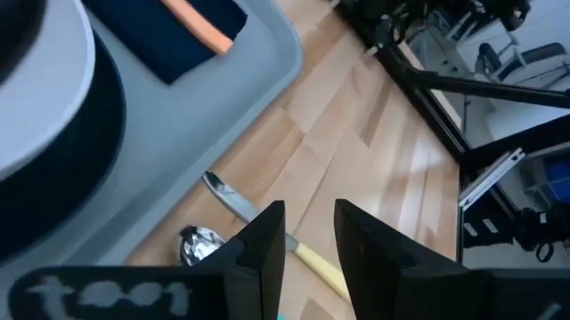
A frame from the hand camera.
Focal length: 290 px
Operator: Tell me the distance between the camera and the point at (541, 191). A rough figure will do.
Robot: 409 cm
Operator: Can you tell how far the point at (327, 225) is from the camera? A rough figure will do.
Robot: 30 cm
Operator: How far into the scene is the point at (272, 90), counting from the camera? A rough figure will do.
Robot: 29 cm
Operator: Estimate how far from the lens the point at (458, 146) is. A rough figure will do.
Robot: 60 cm
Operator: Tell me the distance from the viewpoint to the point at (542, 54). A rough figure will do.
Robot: 367 cm
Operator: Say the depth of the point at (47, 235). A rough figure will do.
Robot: 14 cm
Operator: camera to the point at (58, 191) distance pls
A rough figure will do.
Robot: 15 cm
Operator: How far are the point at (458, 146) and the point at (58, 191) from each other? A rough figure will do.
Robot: 66 cm
